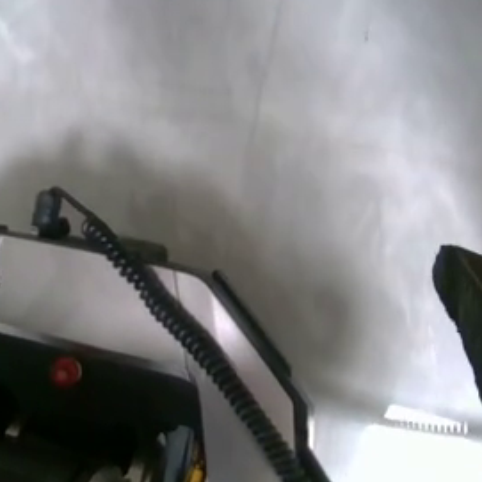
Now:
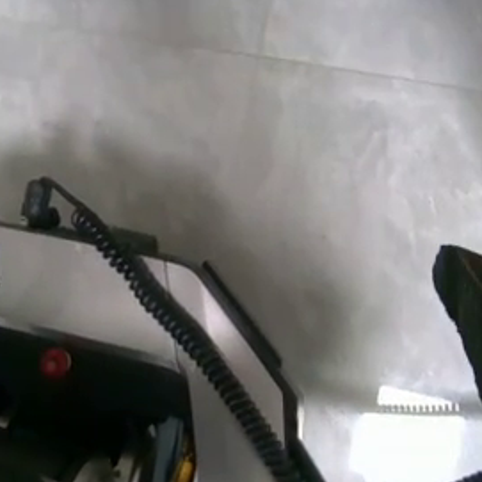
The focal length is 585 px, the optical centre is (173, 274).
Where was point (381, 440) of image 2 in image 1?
[392, 454]
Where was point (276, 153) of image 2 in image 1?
[287, 168]
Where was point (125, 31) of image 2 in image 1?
[134, 40]
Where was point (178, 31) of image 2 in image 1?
[188, 41]
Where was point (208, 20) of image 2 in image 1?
[219, 30]
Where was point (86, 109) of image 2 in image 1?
[95, 119]
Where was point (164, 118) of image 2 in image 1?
[174, 130]
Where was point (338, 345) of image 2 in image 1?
[347, 360]
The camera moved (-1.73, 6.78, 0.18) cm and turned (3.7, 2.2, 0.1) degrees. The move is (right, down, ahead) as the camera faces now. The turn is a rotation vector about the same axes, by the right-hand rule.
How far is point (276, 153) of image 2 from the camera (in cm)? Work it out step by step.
Match in image 1: (287, 168)
Lens distortion: small
With the camera's turn undone = (287, 168) rotated by (-3.7, -2.2, -0.1) degrees = (263, 207)
Disparity in y = 207 - 153 = 54 px
Pixels from centre = 207 - 274 = -67 px
Depth = (focal length * move down - pixels from centre * move ahead) / disparity = (585 * 6.78 - (-67) * 0.18) / 54 = (3966.3 - (-12.06)) / 54 = 3978.36 / 54 = 73.7 cm
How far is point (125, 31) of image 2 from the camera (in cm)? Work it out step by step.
Match in image 1: (134, 40)
Lens distortion: small
With the camera's turn undone = (134, 40) rotated by (-3.7, -2.2, -0.1) degrees = (112, 82)
Disparity in y = 82 - 31 = 51 px
Pixels from centre = 82 - 274 = -192 px
Depth = (focal length * move down - pixels from centre * move ahead) / disparity = (585 * 6.78 - (-192) * 0.18) / 51 = (3966.3 - (-34.56)) / 51 = 4000.86 / 51 = 78.4 cm
